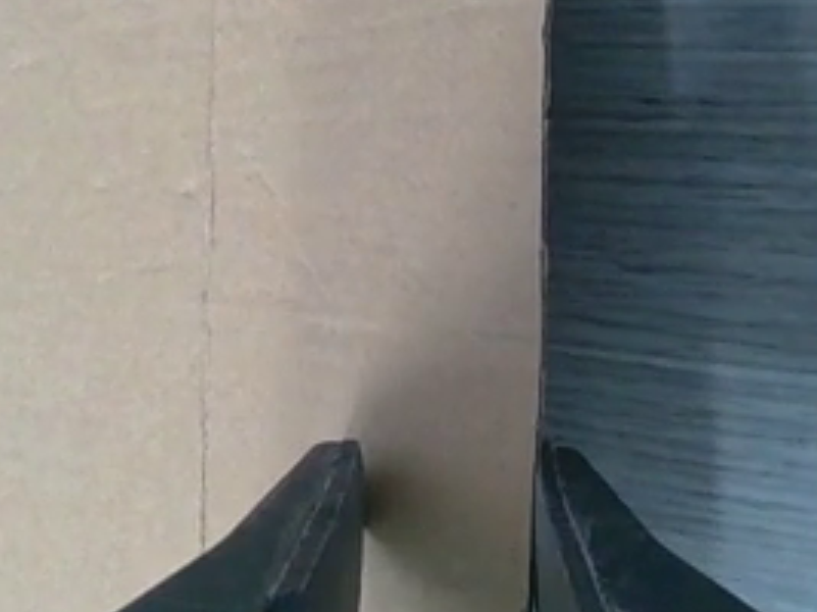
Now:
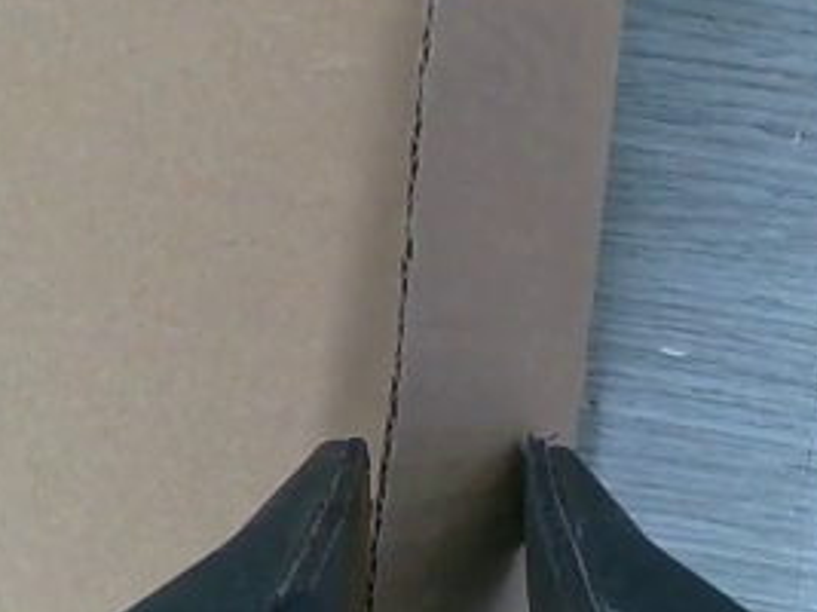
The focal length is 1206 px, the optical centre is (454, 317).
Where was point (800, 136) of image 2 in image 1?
hidden
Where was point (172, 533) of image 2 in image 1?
out of view
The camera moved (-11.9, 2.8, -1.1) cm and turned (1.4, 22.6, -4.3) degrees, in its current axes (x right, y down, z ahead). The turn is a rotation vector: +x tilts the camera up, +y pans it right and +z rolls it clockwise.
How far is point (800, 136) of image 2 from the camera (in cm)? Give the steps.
Same point in image 1: hidden, so can't triangulate
Depth by eye ~ 18.2 cm
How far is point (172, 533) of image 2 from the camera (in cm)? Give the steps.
Same point in image 1: out of view, so can't triangulate
Depth by eye ~ 20.0 cm
